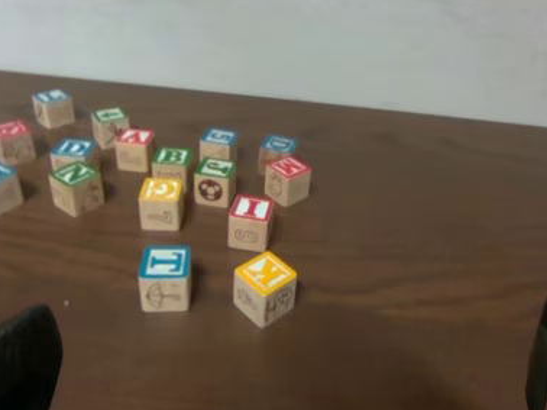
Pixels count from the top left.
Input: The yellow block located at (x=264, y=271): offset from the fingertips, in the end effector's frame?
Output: Left: 0.7 inches, down: 4.4 inches and forward: 7.1 inches
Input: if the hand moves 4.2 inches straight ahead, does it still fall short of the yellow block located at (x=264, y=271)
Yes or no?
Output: Yes
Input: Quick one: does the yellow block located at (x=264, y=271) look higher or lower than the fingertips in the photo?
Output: Higher
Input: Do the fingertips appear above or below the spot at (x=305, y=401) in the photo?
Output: Above
